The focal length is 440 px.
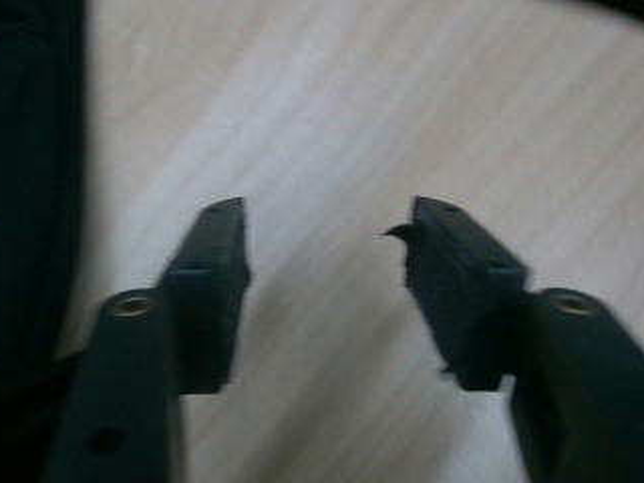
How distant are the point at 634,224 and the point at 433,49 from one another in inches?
3.26

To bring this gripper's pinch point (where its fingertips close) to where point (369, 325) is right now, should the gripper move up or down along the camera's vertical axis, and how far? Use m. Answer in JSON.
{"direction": "down", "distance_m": 0.021}

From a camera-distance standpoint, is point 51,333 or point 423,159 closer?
point 51,333

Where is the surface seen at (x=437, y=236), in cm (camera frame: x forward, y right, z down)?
(9.0, 2.3, -0.1)

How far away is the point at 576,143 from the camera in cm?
13.9

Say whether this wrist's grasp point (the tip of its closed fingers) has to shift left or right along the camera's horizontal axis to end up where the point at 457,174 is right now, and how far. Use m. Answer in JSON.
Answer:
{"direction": "right", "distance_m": 0.037}

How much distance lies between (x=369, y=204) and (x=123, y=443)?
9.6 centimetres

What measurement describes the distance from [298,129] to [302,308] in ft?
0.19

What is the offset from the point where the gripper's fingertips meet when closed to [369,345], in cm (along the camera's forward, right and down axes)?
(0.5, 0.8, 2.6)

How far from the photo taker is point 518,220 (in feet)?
0.43

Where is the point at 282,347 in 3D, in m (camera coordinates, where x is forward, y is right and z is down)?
(0.116, -0.011, 0.028)

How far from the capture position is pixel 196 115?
0.14 meters

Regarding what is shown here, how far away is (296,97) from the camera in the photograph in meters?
0.14

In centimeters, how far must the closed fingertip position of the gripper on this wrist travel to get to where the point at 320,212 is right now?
2.1

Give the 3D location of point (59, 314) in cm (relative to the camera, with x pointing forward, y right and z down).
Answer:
(10.3, -6.4, 1.8)

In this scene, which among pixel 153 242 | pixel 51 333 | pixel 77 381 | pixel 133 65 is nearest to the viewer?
pixel 77 381

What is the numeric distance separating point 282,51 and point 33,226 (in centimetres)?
9.7

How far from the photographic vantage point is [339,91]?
144mm

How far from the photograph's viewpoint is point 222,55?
0.487 feet

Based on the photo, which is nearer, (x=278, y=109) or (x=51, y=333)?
(x=51, y=333)

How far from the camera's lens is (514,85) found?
0.15 metres

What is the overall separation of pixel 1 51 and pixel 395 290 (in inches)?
5.74

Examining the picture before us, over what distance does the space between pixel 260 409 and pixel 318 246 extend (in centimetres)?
4.6

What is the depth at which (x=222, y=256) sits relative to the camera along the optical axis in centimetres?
7.9

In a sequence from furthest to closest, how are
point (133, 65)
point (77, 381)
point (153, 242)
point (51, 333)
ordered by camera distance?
point (133, 65), point (153, 242), point (51, 333), point (77, 381)

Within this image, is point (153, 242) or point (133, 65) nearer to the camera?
point (153, 242)

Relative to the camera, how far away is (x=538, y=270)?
12.5 cm
